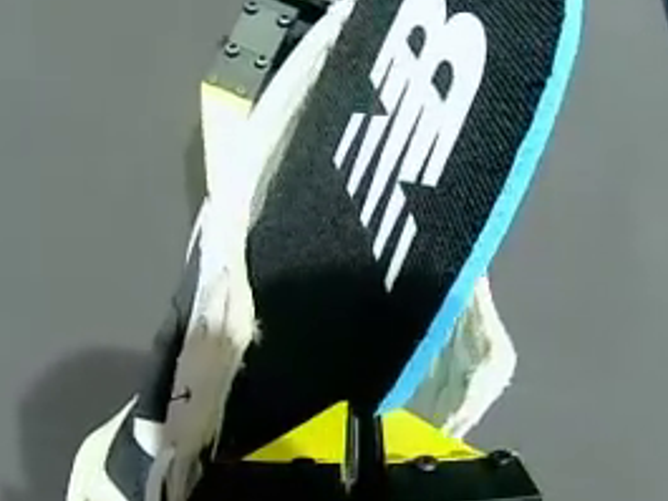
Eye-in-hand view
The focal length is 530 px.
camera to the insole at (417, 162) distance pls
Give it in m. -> 0.107
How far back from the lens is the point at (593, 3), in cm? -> 34.4
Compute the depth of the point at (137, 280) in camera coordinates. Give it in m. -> 0.207
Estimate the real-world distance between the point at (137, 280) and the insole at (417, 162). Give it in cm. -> 14.2
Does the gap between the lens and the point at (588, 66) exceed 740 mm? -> No
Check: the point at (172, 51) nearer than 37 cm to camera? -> Yes
